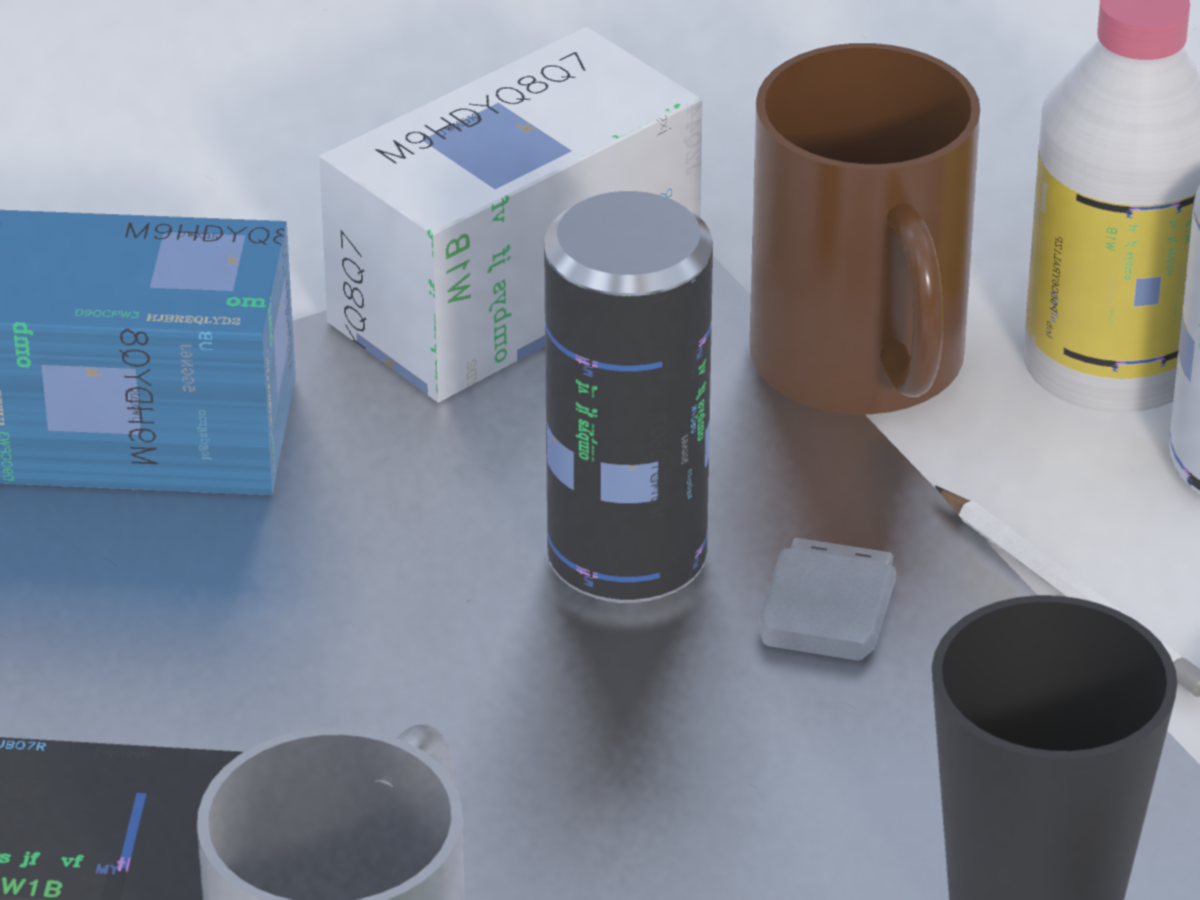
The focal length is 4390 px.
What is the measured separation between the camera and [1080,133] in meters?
1.466

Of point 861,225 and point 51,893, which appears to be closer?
point 51,893

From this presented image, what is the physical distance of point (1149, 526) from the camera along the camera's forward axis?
4.845 ft

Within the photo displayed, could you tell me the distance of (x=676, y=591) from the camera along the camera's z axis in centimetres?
144.7

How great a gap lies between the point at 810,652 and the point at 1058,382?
6.52 inches

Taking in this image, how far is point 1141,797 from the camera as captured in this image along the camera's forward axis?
4.150ft

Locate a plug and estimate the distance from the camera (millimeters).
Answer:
(827,599), 1430 millimeters

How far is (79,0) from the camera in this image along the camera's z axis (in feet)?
5.674

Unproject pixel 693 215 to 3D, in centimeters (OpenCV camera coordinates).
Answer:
(2.9, -7.4, 138.2)

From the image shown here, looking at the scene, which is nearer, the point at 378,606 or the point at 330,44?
the point at 378,606

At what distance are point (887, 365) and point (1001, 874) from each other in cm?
27.1

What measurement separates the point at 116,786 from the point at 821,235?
1.038 feet

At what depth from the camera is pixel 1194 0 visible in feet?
5.673

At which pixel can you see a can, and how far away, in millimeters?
(627, 395), 1382 millimeters

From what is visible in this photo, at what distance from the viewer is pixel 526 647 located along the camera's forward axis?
1.425m

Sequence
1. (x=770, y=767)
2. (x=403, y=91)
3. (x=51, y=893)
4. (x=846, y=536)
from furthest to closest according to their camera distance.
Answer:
(x=403, y=91) → (x=846, y=536) → (x=770, y=767) → (x=51, y=893)

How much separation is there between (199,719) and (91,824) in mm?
88

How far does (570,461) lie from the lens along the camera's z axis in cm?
140.9

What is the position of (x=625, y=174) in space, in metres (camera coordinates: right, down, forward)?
(0.009, -0.096, 1.533)
